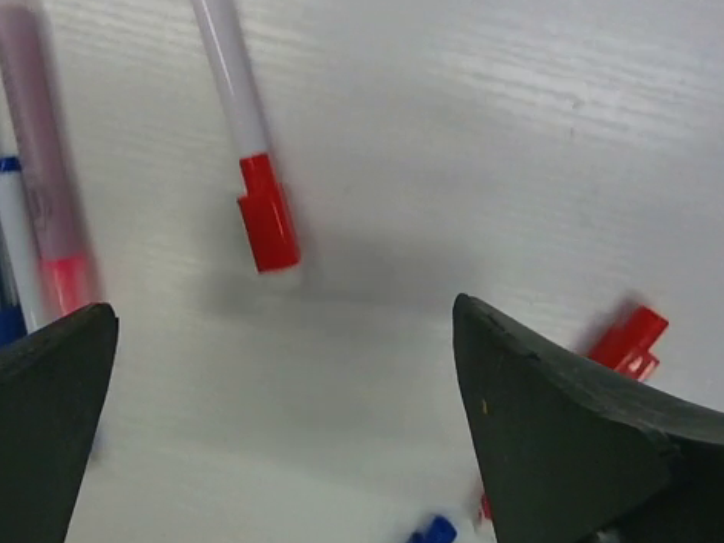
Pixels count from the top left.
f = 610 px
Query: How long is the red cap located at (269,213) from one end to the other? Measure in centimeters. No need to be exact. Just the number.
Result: 3
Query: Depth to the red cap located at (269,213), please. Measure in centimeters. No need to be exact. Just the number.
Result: 18
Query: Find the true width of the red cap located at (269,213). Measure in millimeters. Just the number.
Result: 14
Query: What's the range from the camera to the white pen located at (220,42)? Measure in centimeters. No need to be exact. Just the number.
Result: 17
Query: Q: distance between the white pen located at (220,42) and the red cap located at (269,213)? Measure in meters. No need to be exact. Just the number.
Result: 0.05
